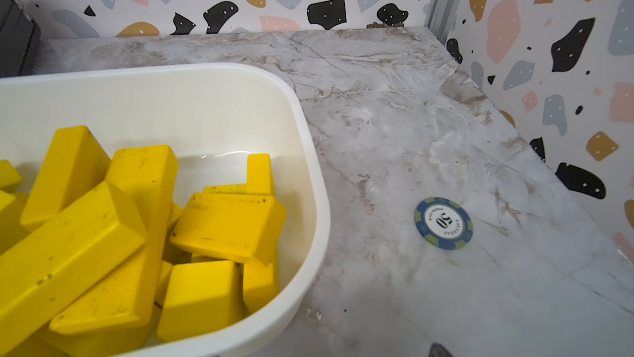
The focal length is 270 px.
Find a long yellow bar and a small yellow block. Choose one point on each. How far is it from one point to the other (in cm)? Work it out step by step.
Long yellow bar: at (38, 276), depth ≈ 9.3 cm
Small yellow block: at (203, 305), depth ≈ 12.0 cm
Offset in the image plane ≈ 4.9 cm
Depth offset = 12.0 - 9.3 = 2.7 cm
Straight-line distance = √(offset in the image plane² + depth offset²) = √(4.9² + 2.7²) = 5.6 cm
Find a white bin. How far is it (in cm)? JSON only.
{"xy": [222, 111], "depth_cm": 18.6}
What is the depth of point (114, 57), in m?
0.300
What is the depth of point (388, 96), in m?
0.280
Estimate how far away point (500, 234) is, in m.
0.188
